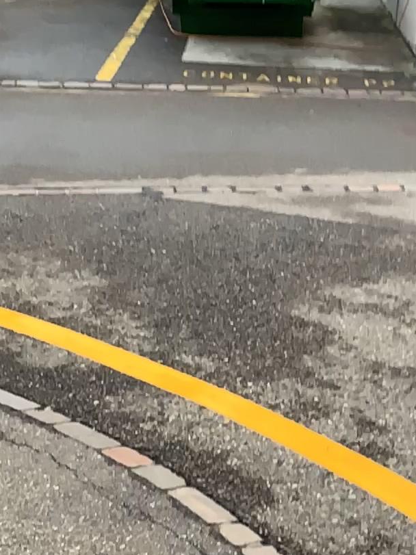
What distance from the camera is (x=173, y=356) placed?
429 cm

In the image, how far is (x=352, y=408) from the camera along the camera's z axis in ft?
12.7

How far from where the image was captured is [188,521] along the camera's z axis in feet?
10.1

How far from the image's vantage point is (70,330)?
4.50 meters

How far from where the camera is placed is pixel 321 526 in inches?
122
